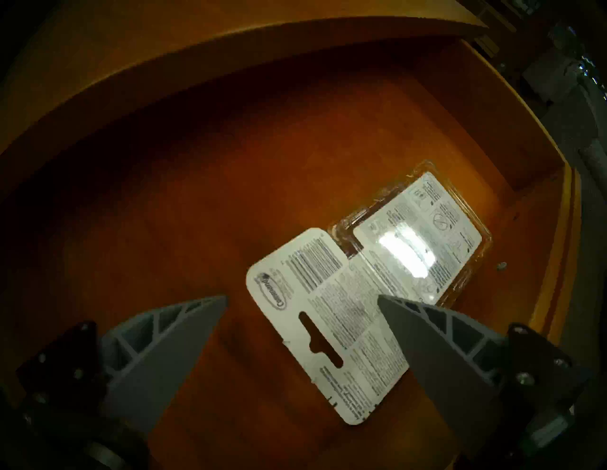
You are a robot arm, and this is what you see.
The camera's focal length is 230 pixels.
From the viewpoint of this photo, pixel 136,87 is 0.063 metres away.
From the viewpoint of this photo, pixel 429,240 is 0.150 metres away.
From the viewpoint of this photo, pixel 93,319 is 0.113 metres away.
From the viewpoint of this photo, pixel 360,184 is 0.188 metres away.
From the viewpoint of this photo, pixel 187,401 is 0.113 metres away.
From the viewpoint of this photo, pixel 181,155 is 0.158 metres away.
